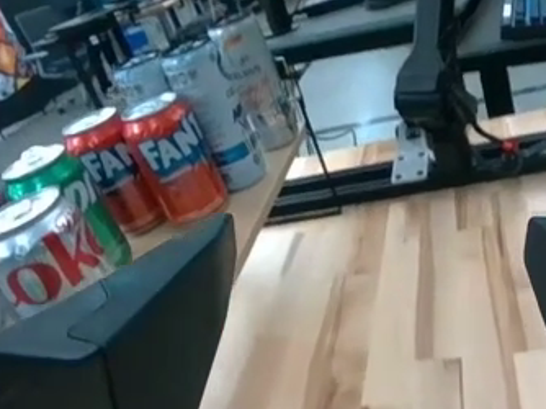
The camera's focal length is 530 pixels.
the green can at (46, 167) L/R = left
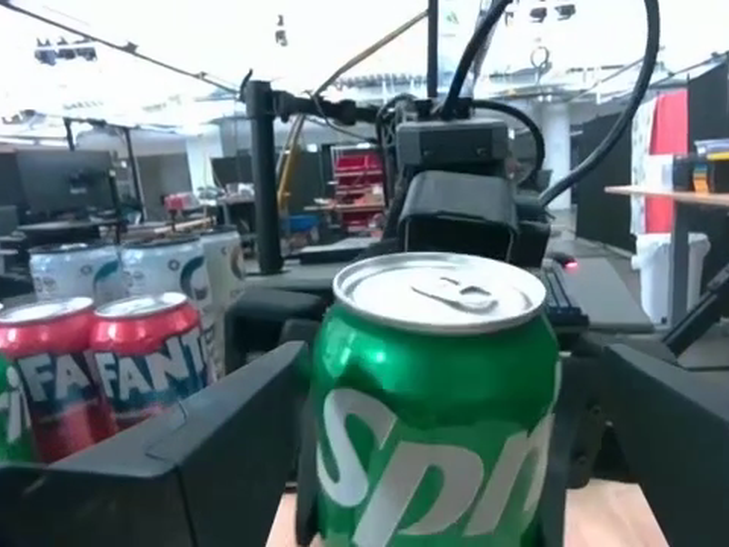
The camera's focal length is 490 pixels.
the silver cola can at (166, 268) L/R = left
